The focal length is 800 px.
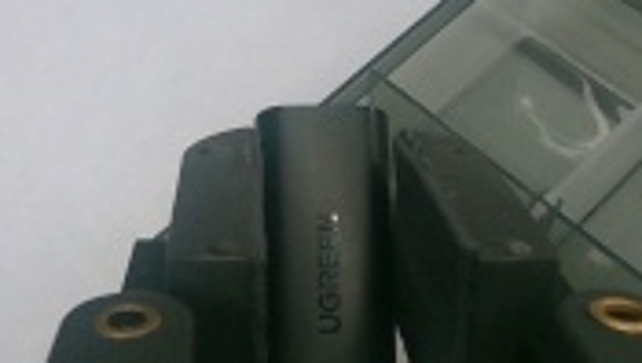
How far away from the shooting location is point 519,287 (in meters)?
0.077

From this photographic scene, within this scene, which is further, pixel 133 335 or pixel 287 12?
pixel 287 12

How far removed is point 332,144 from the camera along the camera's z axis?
113 millimetres

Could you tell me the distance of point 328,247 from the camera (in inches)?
4.06

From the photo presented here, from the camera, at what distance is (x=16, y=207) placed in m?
0.210

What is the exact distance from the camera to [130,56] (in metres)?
0.234

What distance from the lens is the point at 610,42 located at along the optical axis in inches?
8.65

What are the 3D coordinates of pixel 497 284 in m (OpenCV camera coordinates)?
(0.017, 0.010, 0.077)

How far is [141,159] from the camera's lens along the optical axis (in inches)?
8.49

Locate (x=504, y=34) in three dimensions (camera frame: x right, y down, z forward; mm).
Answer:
(48, -39, 218)

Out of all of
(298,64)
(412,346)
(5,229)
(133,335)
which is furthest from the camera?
(298,64)

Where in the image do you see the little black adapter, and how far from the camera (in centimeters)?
(332, 328), 9.7 centimeters

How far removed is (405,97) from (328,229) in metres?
0.074

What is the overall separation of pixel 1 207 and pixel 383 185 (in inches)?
5.41

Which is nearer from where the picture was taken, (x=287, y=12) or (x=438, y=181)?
(x=438, y=181)

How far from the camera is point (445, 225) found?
0.085 metres

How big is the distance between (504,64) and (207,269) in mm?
163
